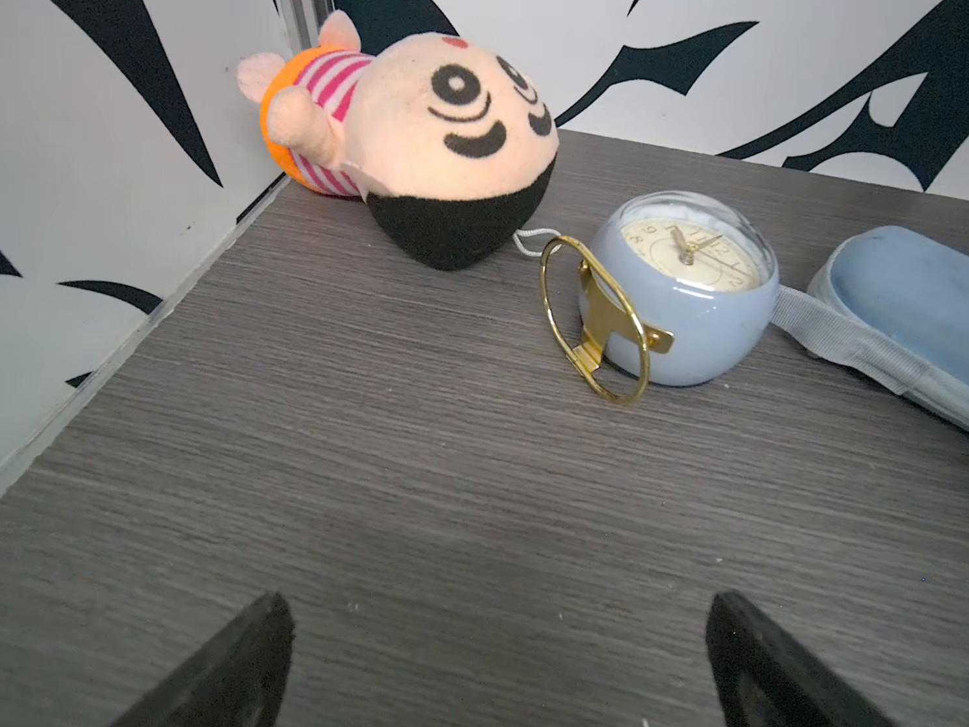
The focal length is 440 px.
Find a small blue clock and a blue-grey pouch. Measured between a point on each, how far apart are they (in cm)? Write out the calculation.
Small blue clock: at (688, 295), depth ≈ 17.6 cm
Blue-grey pouch: at (966, 336), depth ≈ 19.1 cm
Gap across the image ≈ 12.9 cm
Depth gap = 19.1 − 17.6 = 1.5 cm
Distance = √(gap across the image² + depth gap²) = √(12.9² + 1.5²) = 13.0 cm
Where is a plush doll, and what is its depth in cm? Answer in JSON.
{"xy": [416, 144], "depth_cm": 20.4}
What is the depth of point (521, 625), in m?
0.147
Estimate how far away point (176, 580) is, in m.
0.151
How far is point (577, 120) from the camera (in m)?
0.385
